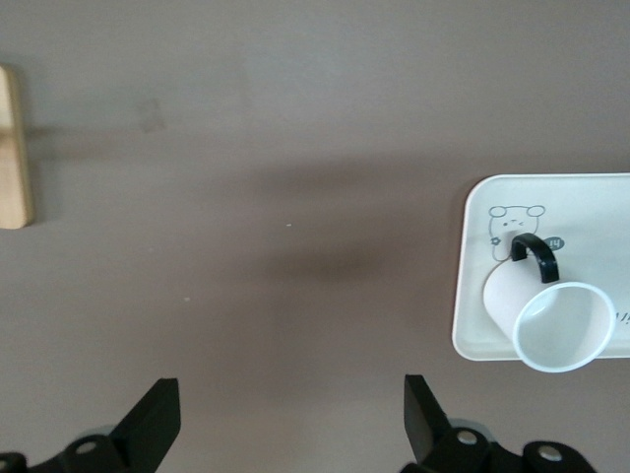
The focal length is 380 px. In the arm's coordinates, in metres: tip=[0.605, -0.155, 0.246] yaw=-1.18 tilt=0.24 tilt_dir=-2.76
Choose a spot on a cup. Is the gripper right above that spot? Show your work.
Cup: at (546, 319)
Where the gripper would land: (308, 221)
Error right in the image ≈ 0.270 m
Error up in the image ≈ -0.118 m
Image right, in the arm's axes = (cos(yaw), sin(yaw)) = (cos(-1.18), sin(-1.18)) = (0.381, -0.925)
Image up, in the arm's axes = (-sin(yaw), cos(yaw)) = (0.925, 0.381)
Move = error right × image right + error up × image up = 0.270 × (0.381, -0.925) + (-0.118) × (0.925, 0.381) = (-0.006, -0.295) m
New position = tip + move = (0.605, -0.155) + (-0.006, -0.295) = (0.599, -0.450) m
Distance to move = √((-0.006)² + (-0.295)²) = 0.295 m
Lined up (within 0.02 m)? 0.295 ≥ 0.02, so no
